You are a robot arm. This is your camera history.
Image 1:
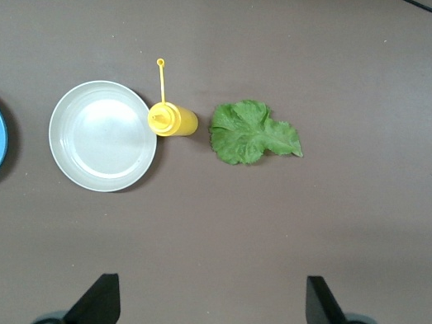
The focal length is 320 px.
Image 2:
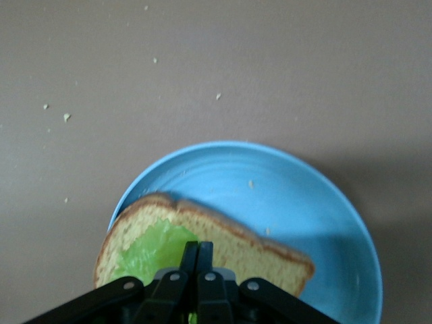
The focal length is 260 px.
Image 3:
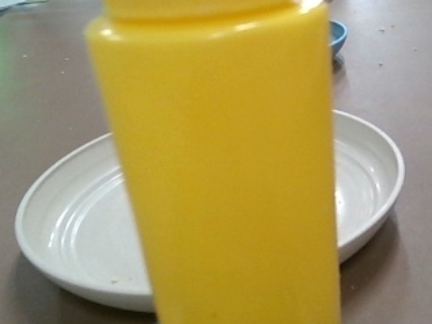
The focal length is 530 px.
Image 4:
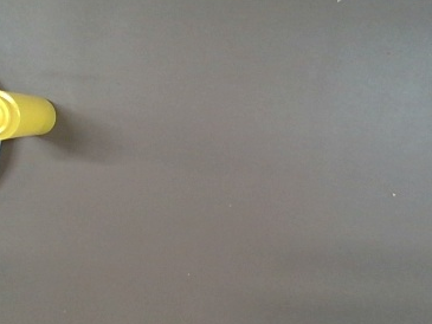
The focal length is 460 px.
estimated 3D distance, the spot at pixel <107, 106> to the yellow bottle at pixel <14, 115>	16.1 centimeters
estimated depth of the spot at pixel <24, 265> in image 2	26.5 centimeters
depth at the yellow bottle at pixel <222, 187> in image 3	9.3 centimeters
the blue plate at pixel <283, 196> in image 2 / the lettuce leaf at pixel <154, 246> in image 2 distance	9.7 centimeters
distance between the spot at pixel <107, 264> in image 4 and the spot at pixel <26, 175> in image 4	15.4 centimeters
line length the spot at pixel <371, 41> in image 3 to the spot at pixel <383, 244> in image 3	39.0 centimeters
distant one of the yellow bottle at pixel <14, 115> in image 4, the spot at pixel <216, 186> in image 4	the spot at pixel <216, 186> in image 4
